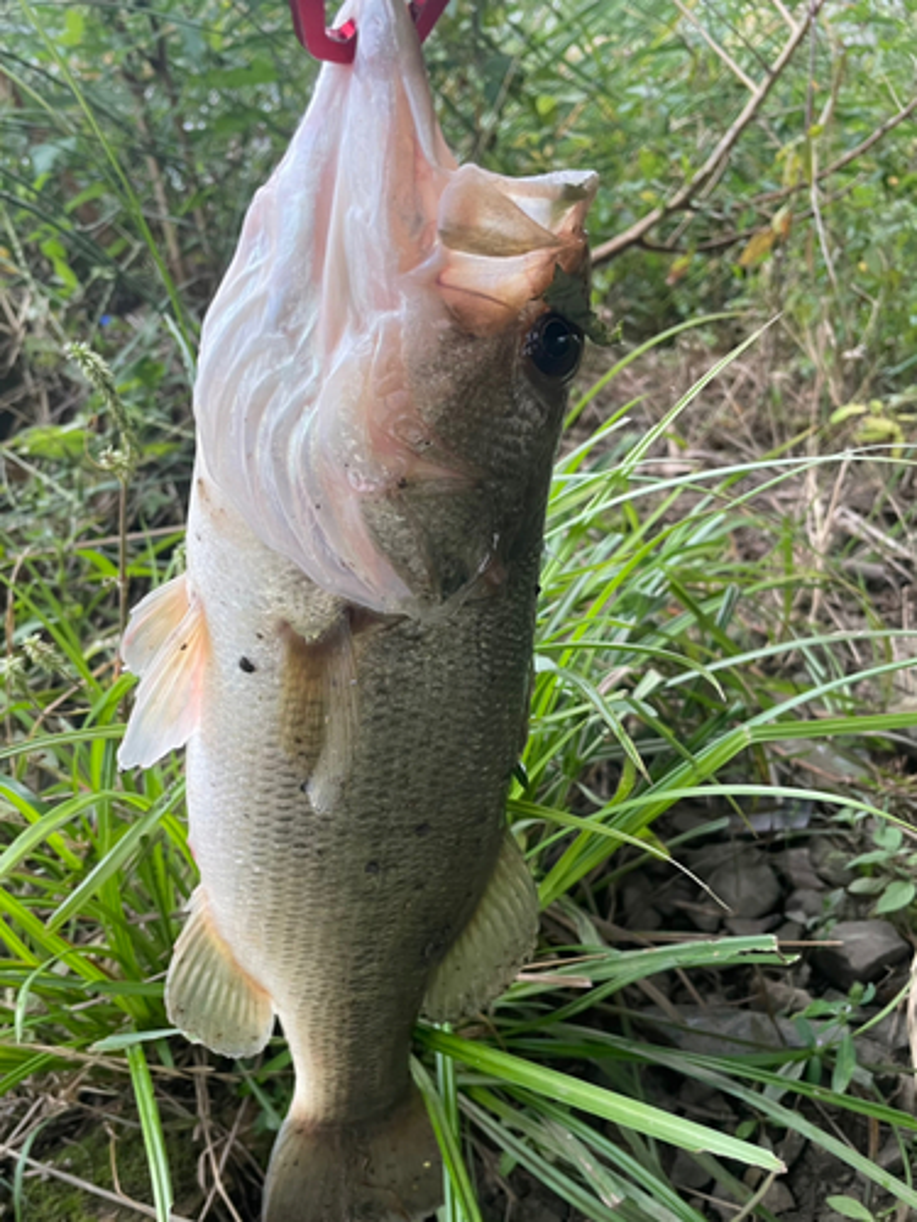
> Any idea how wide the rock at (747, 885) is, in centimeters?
4.0 cm
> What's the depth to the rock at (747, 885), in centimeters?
71.3 cm
